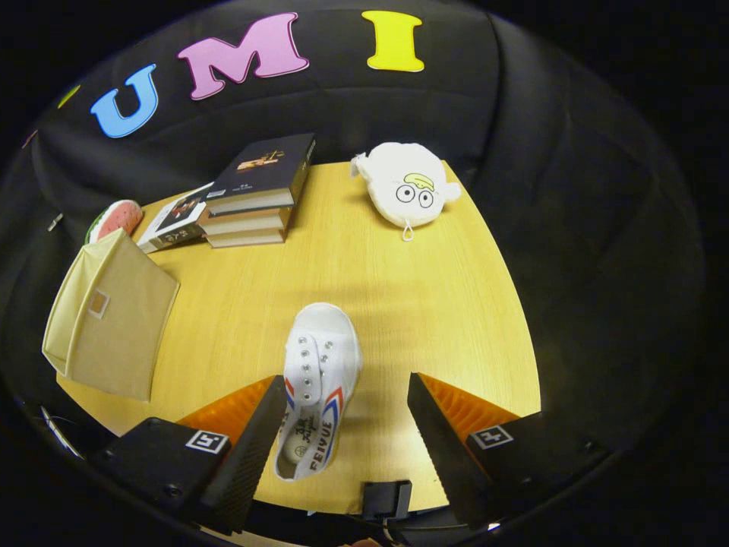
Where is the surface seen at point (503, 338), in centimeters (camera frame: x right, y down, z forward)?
(18.4, 9.5, 28.1)

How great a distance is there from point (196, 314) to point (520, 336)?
19.68 inches

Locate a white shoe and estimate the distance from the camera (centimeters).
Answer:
(317, 380), 23.1 centimeters

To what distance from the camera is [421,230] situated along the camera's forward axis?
0.43 metres

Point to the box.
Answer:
[110,319]

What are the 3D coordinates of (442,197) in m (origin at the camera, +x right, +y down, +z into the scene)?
(0.134, -0.148, 0.395)

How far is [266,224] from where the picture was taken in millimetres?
395

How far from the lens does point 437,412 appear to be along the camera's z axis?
9.5cm

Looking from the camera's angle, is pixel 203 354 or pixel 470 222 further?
pixel 470 222

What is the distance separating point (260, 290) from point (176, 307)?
0.18 m

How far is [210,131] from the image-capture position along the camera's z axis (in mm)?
536

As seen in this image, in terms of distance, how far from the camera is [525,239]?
75.1 cm

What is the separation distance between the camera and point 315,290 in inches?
14.31

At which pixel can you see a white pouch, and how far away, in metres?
[408, 188], 0.374 metres

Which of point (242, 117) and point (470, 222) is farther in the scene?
point (242, 117)

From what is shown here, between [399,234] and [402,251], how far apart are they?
0.159 feet

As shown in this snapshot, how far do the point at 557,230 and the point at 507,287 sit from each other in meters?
0.51

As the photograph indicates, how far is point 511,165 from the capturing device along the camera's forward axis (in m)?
0.66

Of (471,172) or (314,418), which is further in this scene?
(471,172)

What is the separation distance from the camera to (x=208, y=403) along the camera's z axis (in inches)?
9.66

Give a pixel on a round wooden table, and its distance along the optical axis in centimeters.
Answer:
(387, 304), 33.8 centimeters

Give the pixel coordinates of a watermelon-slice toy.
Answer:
(115, 219)
